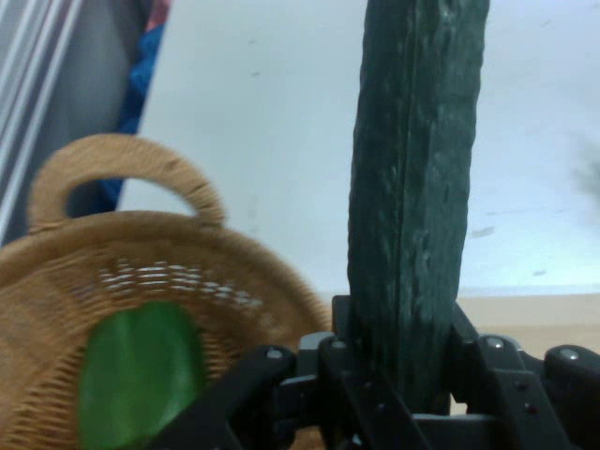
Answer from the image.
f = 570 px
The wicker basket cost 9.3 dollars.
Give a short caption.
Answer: Gripper holding a cucumber near a basket
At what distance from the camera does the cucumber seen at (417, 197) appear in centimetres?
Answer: roughly 13.6 cm
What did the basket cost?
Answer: 9.3 dollars
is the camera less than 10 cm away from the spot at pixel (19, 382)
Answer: no
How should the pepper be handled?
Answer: Grip it gently to avoid bruising
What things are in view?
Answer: A cucumber, a green pepper, a wicker basket, a black gripper and a white surface.
